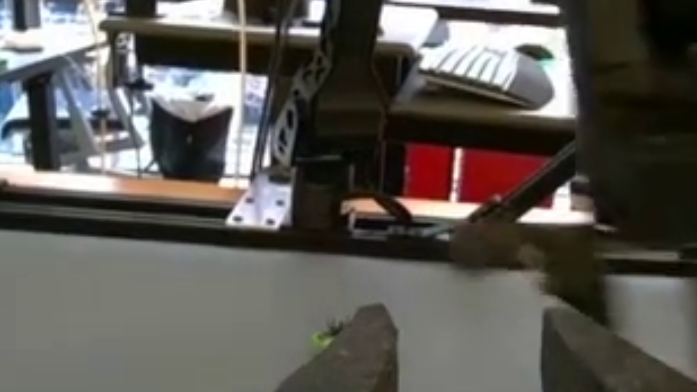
closest between the point at (576, 3) and the point at (657, 300): The point at (576, 3)
depth to the point at (256, 59): 41.5 in
the point at (201, 68) distance to camera: 42.9 in
the point at (330, 287) z distance from camera: 23.8 in
range to the point at (177, 68): 43.5 in
